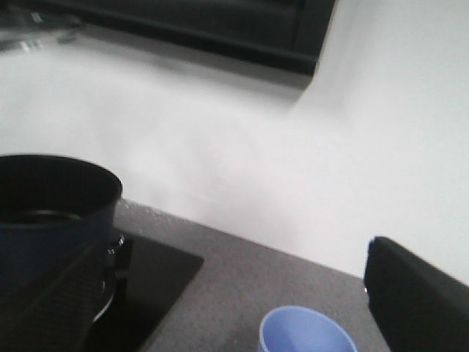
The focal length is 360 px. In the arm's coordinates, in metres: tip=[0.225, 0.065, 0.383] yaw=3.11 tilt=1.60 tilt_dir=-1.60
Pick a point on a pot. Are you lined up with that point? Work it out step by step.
Pot: at (50, 213)
Spot straight below the gripper: below the image
Offset right in the image ≈ -0.207 m
Offset up in the image ≈ 0.320 m
Image right, in the arm's axes = (cos(yaw), sin(yaw)) = (cos(3.11), sin(3.11)) = (-1.000, 0.032)
Image up, in the arm's axes = (-sin(yaw), cos(yaw)) = (-0.032, -1.000)
Move = offset right · image right + offset up · image up = -0.207 · (-1.000, 0.032) + 0.320 · (-0.032, -1.000) = (0.197, -0.327) m
New position = tip + move = (0.225, 0.065) + (0.197, -0.327) = (0.422, -0.262) m
Length of the move = √(0.197² + (-0.327)²) = 0.382 m
Lined up (within 0.02 m)? 0.382 ≥ 0.02, so no
